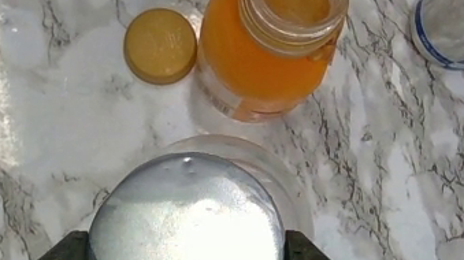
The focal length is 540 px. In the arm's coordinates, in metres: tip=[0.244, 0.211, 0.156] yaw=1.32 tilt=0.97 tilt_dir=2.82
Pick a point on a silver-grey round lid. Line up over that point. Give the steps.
Silver-grey round lid: pixel (186, 238)
Where the gripper would land: (188, 245)
Offset right in the picture ≈ -0.001 m
Offset up in the picture ≈ 0.002 m
Picture right, in the arm's axes = (cos(yaw), sin(yaw)) = (cos(1.32), sin(1.32)) = (0.248, 0.969)
Picture up, in the arm's axes = (-sin(yaw), cos(yaw)) = (-0.969, 0.248)
Move = offset right × picture right + offset up × picture up = -0.001 × (0.248, 0.969) + 0.002 × (-0.969, 0.248) = (-0.002, 0.000) m
Target = tip + move = (0.244, 0.211) + (-0.002, 0.000) = (0.242, 0.211) m
Length of the move = √((-0.002)² + 0.000²) = 0.002 m
Lined up before moving (within 0.02 m)? 0.002 < 0.02, so yes
